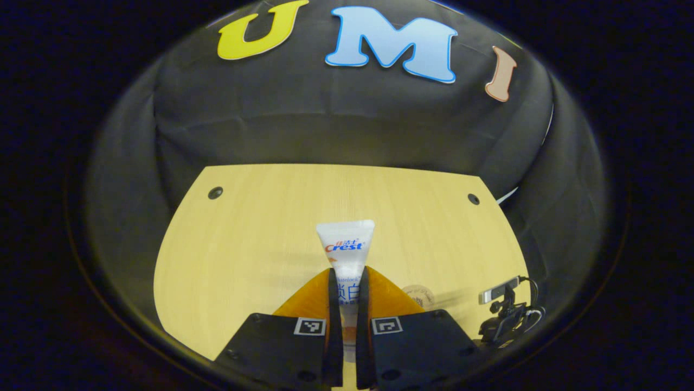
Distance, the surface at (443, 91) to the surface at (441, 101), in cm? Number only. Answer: 4.5
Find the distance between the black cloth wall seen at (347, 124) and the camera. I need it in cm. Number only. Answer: 53.2
